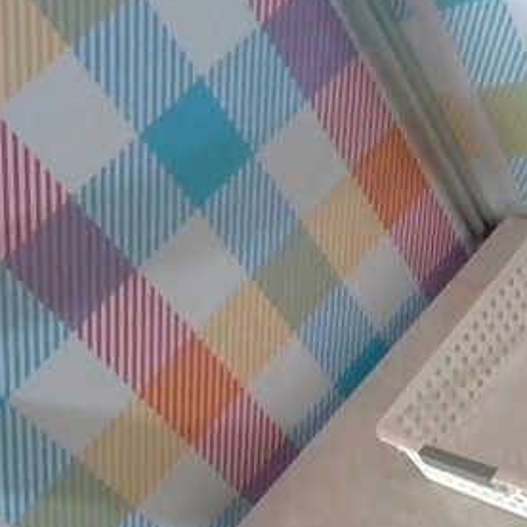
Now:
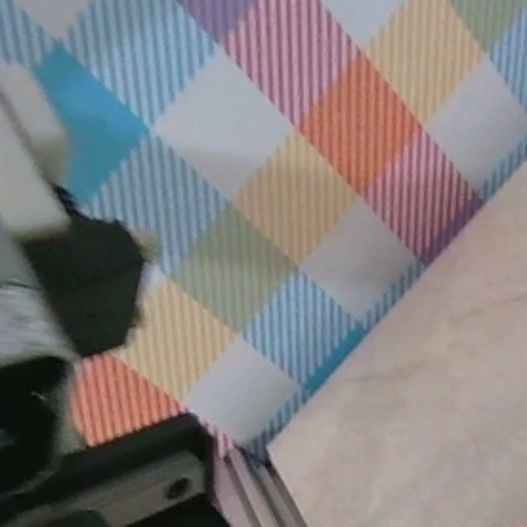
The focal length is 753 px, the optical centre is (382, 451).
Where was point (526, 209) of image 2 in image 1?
[336, 463]
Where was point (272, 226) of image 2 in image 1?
[113, 475]
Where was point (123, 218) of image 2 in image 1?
out of view
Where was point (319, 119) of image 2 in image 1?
[158, 386]
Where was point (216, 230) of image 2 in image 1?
[62, 482]
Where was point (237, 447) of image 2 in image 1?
out of view
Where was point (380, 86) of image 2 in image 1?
[210, 360]
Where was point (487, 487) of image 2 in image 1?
out of view
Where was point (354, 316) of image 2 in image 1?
out of view
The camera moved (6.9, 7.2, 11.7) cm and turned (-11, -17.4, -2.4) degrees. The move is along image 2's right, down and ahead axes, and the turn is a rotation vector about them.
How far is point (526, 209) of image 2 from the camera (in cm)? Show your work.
Same point in image 1: (336, 463)
Lens distortion: small
Without the rotation = (336, 463) rotated by (11, 17.4, 2.4) degrees = (573, 317)
Shift in y = 317 - 209 = 108 px
Pixels from centre = 317 - 451 = -134 px
Depth = (focal length * move down - pixels from centre * move ahead) / shift = (753 * 7.2 - (-134) * 11.7) / 108 = (5421.6 - (-1567.8)) / 108 = 6989.4 / 108 = 64.7 cm
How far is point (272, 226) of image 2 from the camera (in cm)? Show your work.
Same point in image 1: (113, 475)
Lens distortion: small
Without the rotation = (113, 475) rotated by (11, 17.4, 2.4) degrees = (353, 325)
Shift in y = 325 - 226 = 99 px
Pixels from centre = 325 - 451 = -126 px
Depth = (focal length * move down - pixels from centre * move ahead) / shift = (753 * 7.2 - (-126) * 11.7) / 99 = (5421.6 - (-1474.2)) / 99 = 6895.8 / 99 = 69.7 cm
